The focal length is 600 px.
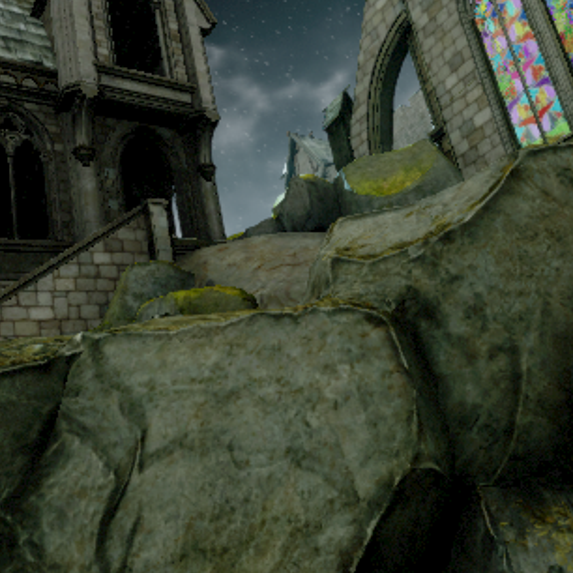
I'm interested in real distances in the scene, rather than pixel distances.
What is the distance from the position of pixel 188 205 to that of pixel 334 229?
55.8 feet

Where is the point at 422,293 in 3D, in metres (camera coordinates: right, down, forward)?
(0.75, 0.04, 3.19)

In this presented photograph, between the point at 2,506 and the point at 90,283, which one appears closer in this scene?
the point at 2,506

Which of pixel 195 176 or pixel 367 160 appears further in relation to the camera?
pixel 195 176

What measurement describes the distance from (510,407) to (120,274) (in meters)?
13.3

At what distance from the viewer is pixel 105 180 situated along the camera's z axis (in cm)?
1911

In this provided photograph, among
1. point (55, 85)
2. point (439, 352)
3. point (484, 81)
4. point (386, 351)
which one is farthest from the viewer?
point (55, 85)

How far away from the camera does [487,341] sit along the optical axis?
3.11 metres

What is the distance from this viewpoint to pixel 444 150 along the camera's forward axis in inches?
717

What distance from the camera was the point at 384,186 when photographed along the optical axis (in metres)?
15.9

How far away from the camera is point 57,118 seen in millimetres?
19045

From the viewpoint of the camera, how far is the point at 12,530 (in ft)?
9.94

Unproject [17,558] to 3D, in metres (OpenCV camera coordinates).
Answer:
(-1.18, 1.23, 3.01)

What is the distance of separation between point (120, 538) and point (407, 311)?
1.74 metres

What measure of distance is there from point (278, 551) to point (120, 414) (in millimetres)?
1014

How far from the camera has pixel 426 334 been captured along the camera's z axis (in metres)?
3.18

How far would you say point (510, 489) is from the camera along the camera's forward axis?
296 centimetres

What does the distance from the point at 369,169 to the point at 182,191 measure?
22.3 feet

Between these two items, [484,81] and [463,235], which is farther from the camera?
[484,81]

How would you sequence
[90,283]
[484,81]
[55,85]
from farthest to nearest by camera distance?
[55,85] > [484,81] > [90,283]

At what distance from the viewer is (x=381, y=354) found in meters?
2.93

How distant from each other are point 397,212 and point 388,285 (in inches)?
24.8

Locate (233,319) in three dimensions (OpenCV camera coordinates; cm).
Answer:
(-25, 17, 320)
